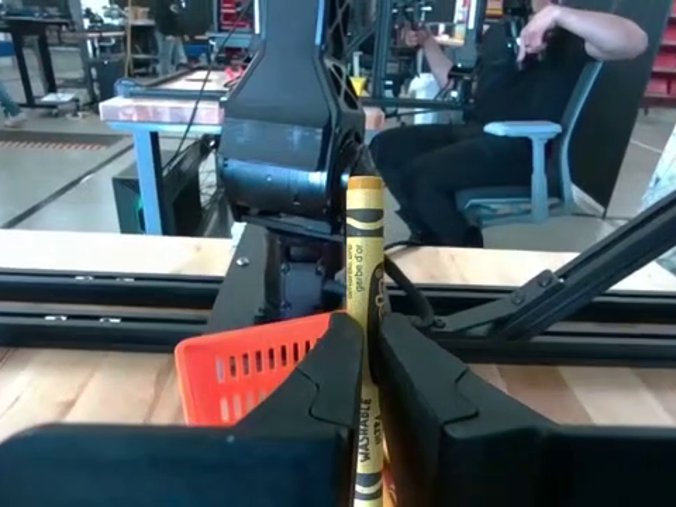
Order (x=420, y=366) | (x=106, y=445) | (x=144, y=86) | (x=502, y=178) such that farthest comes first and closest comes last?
(x=144, y=86) → (x=502, y=178) → (x=420, y=366) → (x=106, y=445)

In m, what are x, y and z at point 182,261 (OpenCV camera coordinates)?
(-0.144, 0.007, 0.418)

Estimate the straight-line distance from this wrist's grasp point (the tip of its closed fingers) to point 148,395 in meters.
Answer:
0.21

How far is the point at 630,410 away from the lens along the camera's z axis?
11.10 inches

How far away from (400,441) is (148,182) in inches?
54.88

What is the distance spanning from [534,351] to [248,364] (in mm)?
194

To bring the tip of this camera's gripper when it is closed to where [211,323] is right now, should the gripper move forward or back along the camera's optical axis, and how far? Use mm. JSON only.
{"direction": "forward", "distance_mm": 184}

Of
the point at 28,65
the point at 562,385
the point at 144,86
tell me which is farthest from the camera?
the point at 28,65

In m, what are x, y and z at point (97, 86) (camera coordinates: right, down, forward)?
(-2.693, -1.871, 5.028)

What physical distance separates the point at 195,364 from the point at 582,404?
235 millimetres

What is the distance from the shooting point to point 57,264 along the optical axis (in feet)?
1.31

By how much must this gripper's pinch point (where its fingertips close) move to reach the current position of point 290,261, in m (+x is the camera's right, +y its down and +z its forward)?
(-0.037, -0.015, 0.173)

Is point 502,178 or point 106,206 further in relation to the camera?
point 106,206

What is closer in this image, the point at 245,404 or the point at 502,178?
the point at 245,404

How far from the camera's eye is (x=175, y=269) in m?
0.40

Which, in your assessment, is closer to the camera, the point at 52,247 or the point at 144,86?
the point at 52,247

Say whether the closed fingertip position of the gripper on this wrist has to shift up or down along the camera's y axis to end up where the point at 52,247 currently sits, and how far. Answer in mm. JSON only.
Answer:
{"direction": "up", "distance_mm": 26}

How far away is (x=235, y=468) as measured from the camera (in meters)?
0.03

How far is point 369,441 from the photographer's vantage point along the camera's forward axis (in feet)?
0.32

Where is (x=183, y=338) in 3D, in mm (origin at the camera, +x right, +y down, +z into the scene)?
(-104, 58, 305)

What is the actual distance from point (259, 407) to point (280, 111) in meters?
0.20

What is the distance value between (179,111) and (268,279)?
43.62 inches

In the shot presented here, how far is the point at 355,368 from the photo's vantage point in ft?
0.24

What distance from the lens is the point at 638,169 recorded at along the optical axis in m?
3.69

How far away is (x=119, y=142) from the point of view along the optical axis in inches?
159.94

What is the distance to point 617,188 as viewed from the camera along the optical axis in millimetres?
3255

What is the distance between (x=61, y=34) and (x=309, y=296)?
6.06 m
